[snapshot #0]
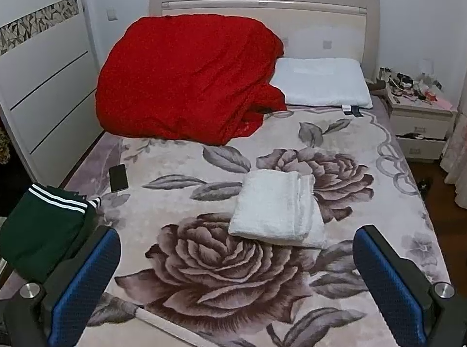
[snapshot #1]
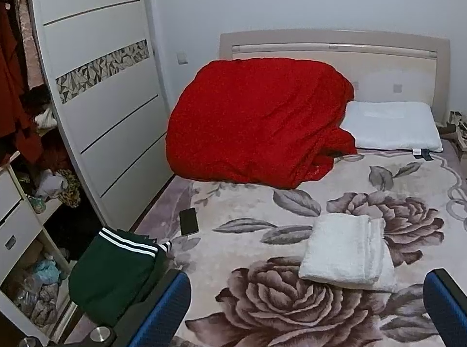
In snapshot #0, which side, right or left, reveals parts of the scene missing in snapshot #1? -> Right
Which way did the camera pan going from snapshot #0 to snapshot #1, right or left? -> Left
